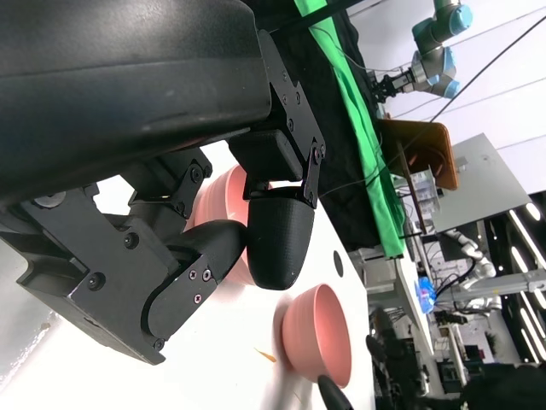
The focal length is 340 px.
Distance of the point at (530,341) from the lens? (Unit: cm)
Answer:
345.8
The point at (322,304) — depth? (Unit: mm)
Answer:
467
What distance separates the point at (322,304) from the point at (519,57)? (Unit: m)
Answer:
2.288
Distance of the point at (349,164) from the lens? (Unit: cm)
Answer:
101.6
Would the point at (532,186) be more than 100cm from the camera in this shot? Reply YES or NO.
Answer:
YES.
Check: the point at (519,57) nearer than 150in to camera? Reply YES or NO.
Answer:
YES.
